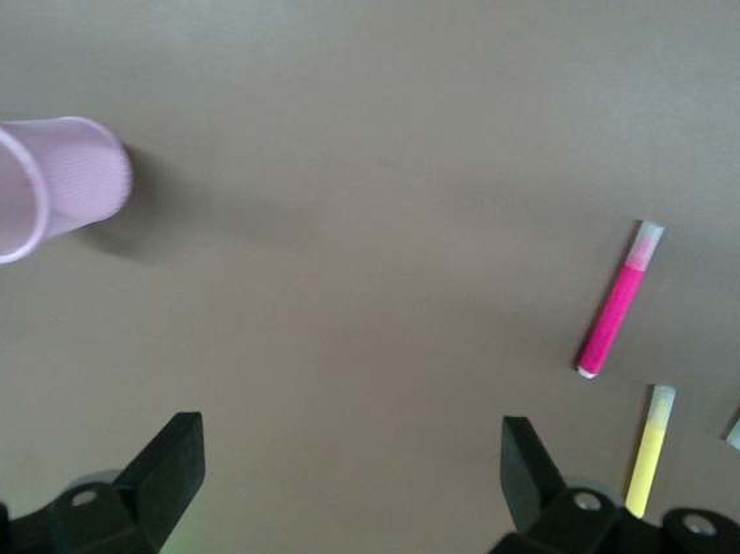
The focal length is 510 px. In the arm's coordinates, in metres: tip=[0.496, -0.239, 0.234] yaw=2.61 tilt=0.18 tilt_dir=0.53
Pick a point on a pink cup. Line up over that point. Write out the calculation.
Pink cup: pixel (43, 179)
Going straight down, the gripper lands at: (398, 259)
Gap right in the image ≈ -0.206 m
Gap up in the image ≈ 0.076 m
Image right, in the arm's axes = (cos(yaw), sin(yaw)) = (cos(2.61), sin(2.61)) = (-0.862, 0.507)
Image up, in the arm's axes = (-sin(yaw), cos(yaw)) = (-0.507, -0.862)
Move = gap right × image right + gap up × image up = -0.206 × (-0.862, 0.507) + 0.076 × (-0.507, -0.862) = (0.139, -0.170) m
Goal = tip + move = (0.496, -0.239) + (0.139, -0.170) = (0.635, -0.409) m
Distance to move = √(0.139² + (-0.170)²) = 0.220 m
Already lined up (within 0.02 m)? 0.220 ≥ 0.02, so no
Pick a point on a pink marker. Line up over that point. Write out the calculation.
Pink marker: pixel (629, 279)
Going straight down, the gripper lands at: (398, 259)
Gap right in the image ≈ 0.175 m
Gap up in the image ≈ -0.013 m
Image right, in the arm's axes = (cos(yaw), sin(yaw)) = (cos(2.61), sin(2.61)) = (-0.862, 0.507)
Image up, in the arm's axes = (-sin(yaw), cos(yaw)) = (-0.507, -0.862)
Move = gap right × image right + gap up × image up = 0.175 × (-0.862, 0.507) + (-0.013) × (-0.507, -0.862) = (-0.144, 0.100) m
Goal = tip + move = (0.496, -0.239) + (-0.144, 0.100) = (0.352, -0.139) m
Distance to move = √((-0.144)² + 0.100²) = 0.175 m
Already lined up (within 0.02 m)? 0.175 ≥ 0.02, so no
